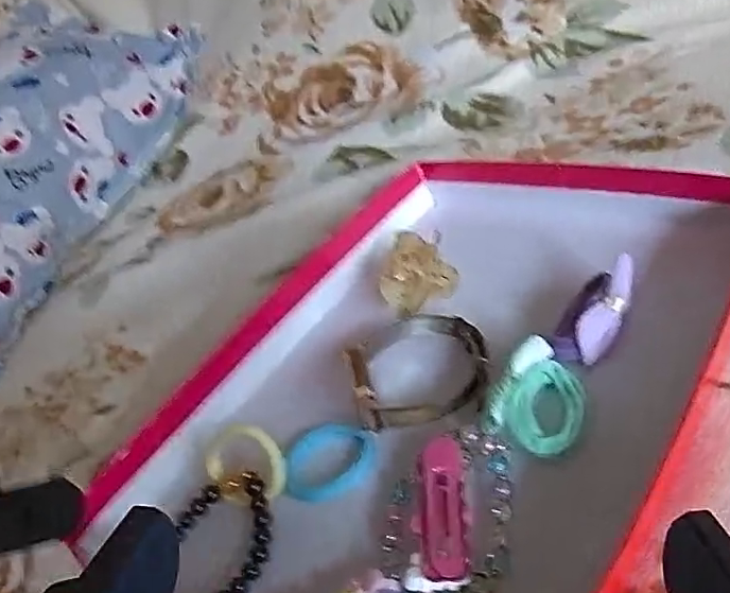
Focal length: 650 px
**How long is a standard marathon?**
About 42.2 kilometres

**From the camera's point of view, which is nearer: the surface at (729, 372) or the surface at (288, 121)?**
surface at (729, 372)

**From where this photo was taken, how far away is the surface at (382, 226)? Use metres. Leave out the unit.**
0.363

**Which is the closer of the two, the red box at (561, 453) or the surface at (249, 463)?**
red box at (561, 453)

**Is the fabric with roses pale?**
Yes, the rose-patterned fabric has a pale cream background.

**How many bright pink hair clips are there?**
There is one bright pink hair clip.

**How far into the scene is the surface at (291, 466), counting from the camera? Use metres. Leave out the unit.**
0.256

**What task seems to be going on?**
Small accessories seem to be being sorted or picked up with a gripper.

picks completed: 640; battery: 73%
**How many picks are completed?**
640 picks

